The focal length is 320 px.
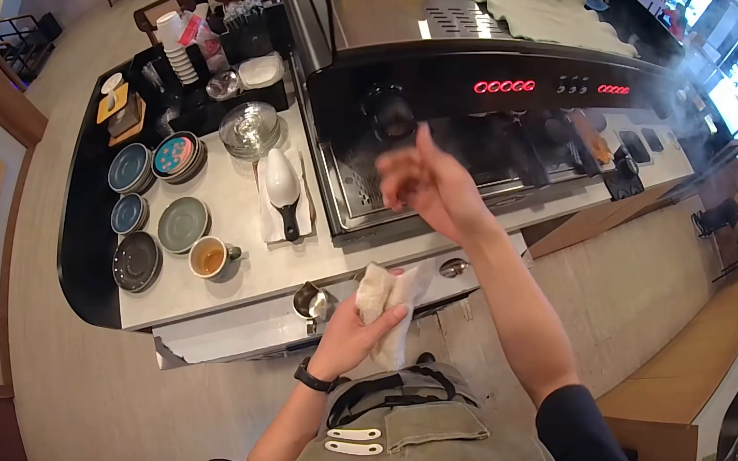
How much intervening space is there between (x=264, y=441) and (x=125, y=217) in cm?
65.4

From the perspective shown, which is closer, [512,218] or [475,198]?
[475,198]

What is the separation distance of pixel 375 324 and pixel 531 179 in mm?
434

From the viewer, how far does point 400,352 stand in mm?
418

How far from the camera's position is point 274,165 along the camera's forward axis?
0.674 meters

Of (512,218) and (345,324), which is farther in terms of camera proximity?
(512,218)

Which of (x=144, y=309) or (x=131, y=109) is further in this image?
(x=131, y=109)

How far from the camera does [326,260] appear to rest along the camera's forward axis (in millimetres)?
655

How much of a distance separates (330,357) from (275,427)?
0.443 feet

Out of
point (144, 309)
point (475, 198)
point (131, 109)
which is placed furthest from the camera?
point (131, 109)

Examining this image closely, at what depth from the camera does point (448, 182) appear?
0.322 m

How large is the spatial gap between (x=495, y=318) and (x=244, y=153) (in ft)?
2.190

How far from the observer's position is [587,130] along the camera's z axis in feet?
2.009

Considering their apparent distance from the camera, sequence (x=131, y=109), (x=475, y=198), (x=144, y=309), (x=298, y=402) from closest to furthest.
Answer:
(x=475, y=198) < (x=298, y=402) < (x=144, y=309) < (x=131, y=109)

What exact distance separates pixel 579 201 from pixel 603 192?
109mm

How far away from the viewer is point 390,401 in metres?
0.446

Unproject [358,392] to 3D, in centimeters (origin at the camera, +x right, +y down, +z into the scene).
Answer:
(-1.7, 27.3, 49.0)

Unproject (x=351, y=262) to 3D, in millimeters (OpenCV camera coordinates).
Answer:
(-36, 66, 653)

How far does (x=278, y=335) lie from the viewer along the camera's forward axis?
2.214 ft

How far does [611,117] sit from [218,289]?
134.5 centimetres

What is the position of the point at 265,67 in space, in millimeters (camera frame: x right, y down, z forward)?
(-248, -409, 684)

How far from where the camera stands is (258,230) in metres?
0.678

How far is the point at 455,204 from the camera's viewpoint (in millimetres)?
331
